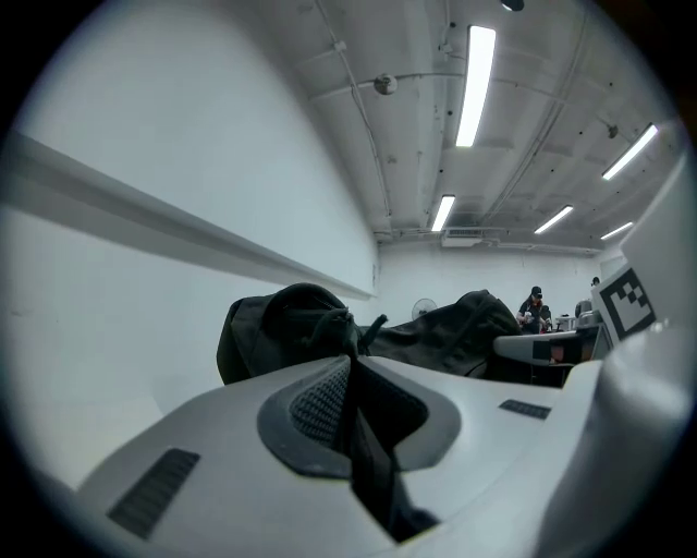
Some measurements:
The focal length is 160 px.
In camera coordinates, the surface at column 381, row 237 has a depth of 3.9 meters.
The 3D distance between the surface at column 437, row 162 and the surface at column 381, row 237 comes to 2.2 meters.
Relative to the camera, the surface at column 394, row 314 sits at a depth of 3.9 meters.
The distance from the camera to the surface at column 202, row 252 is 0.6 meters.
In camera coordinates, the surface at column 437, row 162 has a depth of 1.9 meters.
